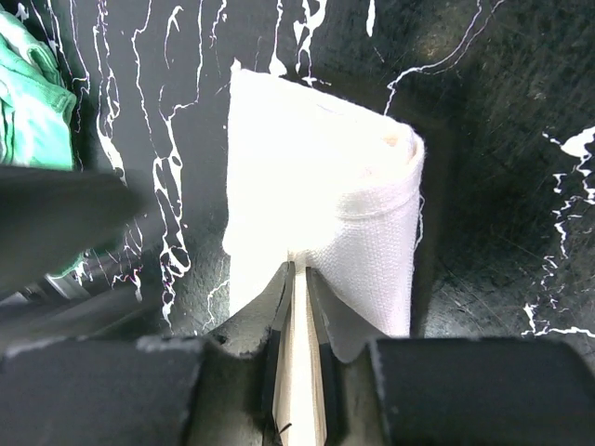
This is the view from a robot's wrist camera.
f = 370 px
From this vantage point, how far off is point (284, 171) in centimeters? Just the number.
12.6
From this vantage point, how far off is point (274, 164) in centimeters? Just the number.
12.9
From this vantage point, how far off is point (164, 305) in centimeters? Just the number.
25.9
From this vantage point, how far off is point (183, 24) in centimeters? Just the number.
15.2
